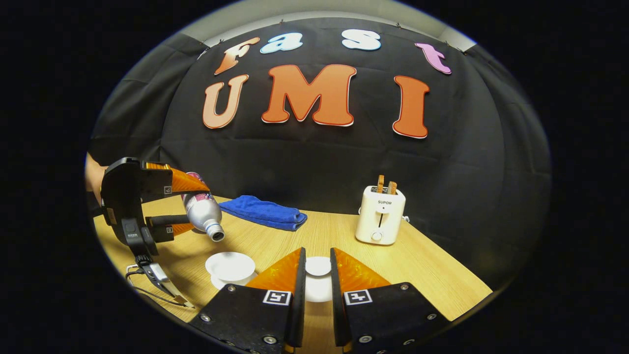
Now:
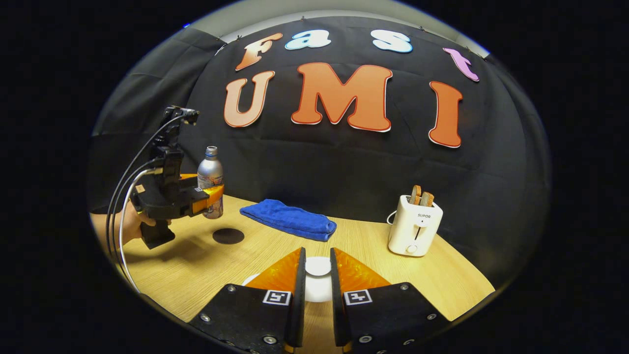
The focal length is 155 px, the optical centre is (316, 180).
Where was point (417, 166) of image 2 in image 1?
[383, 158]
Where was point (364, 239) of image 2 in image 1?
[332, 229]
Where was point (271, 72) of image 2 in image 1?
[245, 76]
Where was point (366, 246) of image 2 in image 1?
[334, 235]
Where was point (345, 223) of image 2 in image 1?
[315, 215]
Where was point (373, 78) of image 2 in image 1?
[337, 77]
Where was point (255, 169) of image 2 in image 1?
[230, 167]
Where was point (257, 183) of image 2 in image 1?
[233, 180]
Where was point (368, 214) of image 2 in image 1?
[337, 205]
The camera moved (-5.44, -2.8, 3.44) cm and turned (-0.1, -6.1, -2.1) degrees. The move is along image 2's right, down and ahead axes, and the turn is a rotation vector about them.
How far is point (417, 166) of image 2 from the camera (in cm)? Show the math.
Match in image 1: (383, 158)
Lens distortion: too large to triangulate
Estimated depth ≈ 44.5 cm
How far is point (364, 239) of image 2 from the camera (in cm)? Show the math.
Match in image 1: (332, 229)
Lens distortion: too large to triangulate
Estimated depth ≈ 45.1 cm
